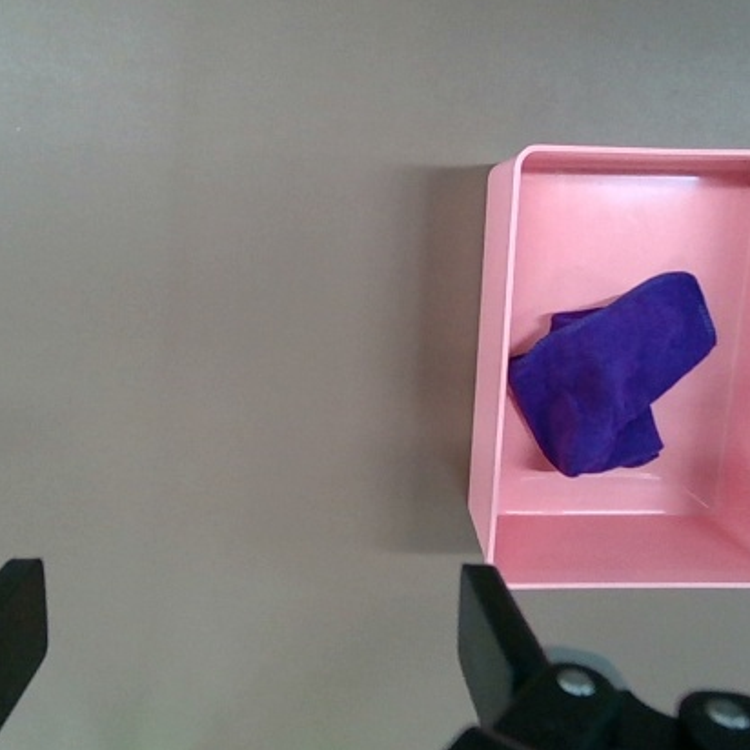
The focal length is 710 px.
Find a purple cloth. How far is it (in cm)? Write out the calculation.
Pixel: (587, 383)
Opposite edges: (525, 418), (714, 345)
Apparent size = sqrt((714 - 525)^2 + (418 - 345)^2) = 203 px
True size: about 16.4 cm
Depth = focal length * true size / apparent size = 710 * 16.4 / 203 = 57.4 cm
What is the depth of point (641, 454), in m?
0.589
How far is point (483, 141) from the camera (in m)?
0.558
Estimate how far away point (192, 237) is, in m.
0.567
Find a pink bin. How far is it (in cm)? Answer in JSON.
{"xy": [587, 221], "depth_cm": 57.2}
